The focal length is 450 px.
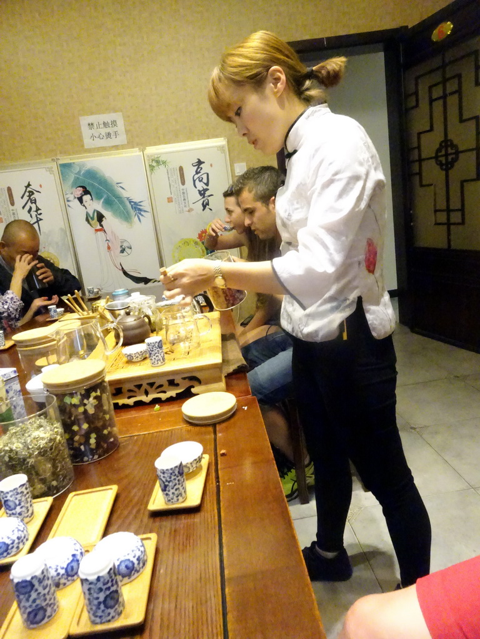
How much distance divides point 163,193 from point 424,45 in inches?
81.6

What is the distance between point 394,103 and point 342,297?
3.05 metres

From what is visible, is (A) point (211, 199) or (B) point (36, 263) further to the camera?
(A) point (211, 199)

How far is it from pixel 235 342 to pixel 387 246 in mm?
3848

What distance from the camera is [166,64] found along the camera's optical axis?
3234mm

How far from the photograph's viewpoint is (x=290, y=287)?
0.89 meters

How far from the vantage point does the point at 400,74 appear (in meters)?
3.25

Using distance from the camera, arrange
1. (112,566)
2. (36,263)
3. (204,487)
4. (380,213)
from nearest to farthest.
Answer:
(112,566) < (204,487) < (380,213) < (36,263)

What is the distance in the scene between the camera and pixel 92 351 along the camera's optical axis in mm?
1056

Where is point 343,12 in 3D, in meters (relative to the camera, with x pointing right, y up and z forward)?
(0.75, 2.23, 3.24)

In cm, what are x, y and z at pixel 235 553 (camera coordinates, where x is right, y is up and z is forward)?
(-1, -30, 56)

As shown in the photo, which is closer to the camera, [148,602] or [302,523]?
[148,602]

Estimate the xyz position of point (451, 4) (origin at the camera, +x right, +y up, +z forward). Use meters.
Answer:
(1.29, 1.92, 2.72)

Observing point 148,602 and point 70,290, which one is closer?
point 148,602

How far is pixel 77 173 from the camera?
10.9ft

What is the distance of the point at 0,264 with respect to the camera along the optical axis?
2803 mm

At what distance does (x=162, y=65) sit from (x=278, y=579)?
352 cm

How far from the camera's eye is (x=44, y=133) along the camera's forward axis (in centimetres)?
329

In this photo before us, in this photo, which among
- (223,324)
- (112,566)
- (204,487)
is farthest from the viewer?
(223,324)

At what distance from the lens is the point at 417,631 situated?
0.45m

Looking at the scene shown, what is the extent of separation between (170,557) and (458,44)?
3.30 metres

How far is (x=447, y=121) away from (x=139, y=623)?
3.33 metres

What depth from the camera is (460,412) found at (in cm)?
229
